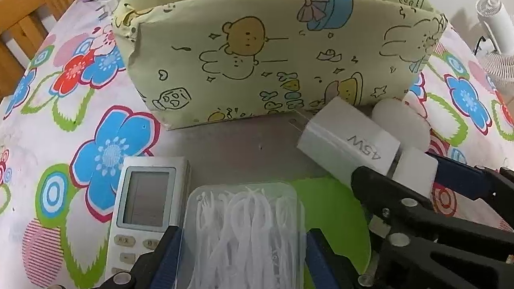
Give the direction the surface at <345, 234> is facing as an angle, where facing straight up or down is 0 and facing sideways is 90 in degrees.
1
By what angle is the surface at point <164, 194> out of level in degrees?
2
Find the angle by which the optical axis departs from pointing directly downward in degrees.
29
